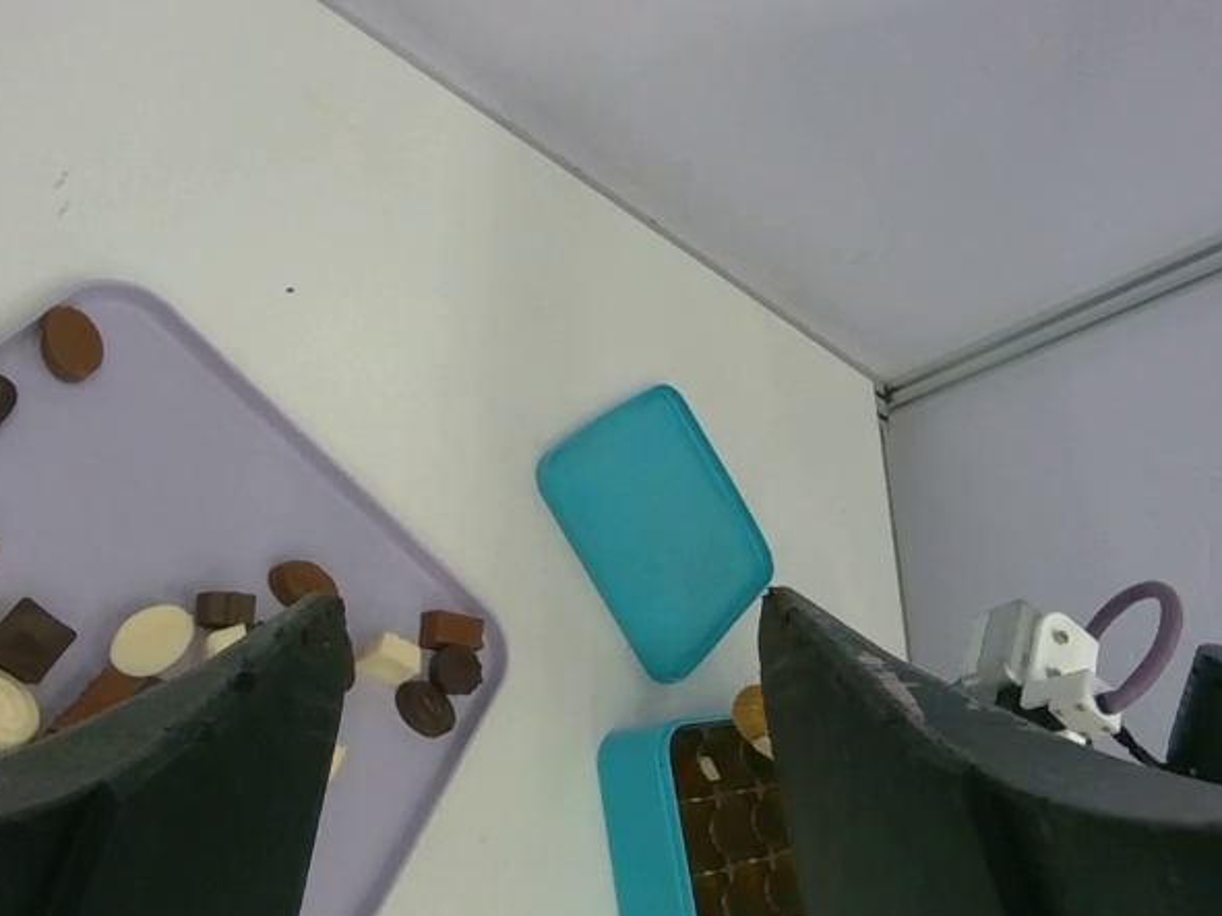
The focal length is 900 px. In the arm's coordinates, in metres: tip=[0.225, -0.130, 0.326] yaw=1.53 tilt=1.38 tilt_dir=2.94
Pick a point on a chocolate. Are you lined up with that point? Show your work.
Chocolate: pixel (27, 642)
Where the gripper would land if it went straight down: (70, 793)
Error right in the picture ≈ -0.032 m
Error up in the picture ≈ 0.055 m
Picture right, in the arm's axes = (cos(yaw), sin(yaw)) = (cos(1.53), sin(1.53)) = (0.041, 0.999)
Picture up, in the arm's axes = (-sin(yaw), cos(yaw)) = (-0.999, 0.041)
Move = error right × picture right + error up × picture up = -0.032 × (0.041, 0.999) + 0.055 × (-0.999, 0.041) = (-0.056, -0.030) m
Goal = tip + move = (0.225, -0.130) + (-0.056, -0.030) = (0.169, -0.160) m
Distance to move = √((-0.056)² + (-0.030)²) = 0.064 m
Lined up (within 0.02 m)? 0.064 ≥ 0.02, so no
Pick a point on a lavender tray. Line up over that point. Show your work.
Lavender tray: pixel (149, 484)
Where the gripper would land if it went straight down: (70, 793)
Error right in the picture ≈ 0.004 m
Error up in the picture ≈ 0.143 m
Picture right, in the arm's axes = (cos(yaw), sin(yaw)) = (cos(1.53), sin(1.53)) = (0.041, 0.999)
Picture up, in the arm's axes = (-sin(yaw), cos(yaw)) = (-0.999, 0.041)
Move = error right × picture right + error up × picture up = 0.004 × (0.041, 0.999) + 0.143 × (-0.999, 0.041) = (-0.143, 0.010) m
Goal = tip + move = (0.225, -0.130) + (-0.143, 0.010) = (0.082, -0.120) m
Distance to move = √((-0.143)² + 0.010²) = 0.143 m
Lined up already (within 0.02 m)? 0.143 ≥ 0.02, so no
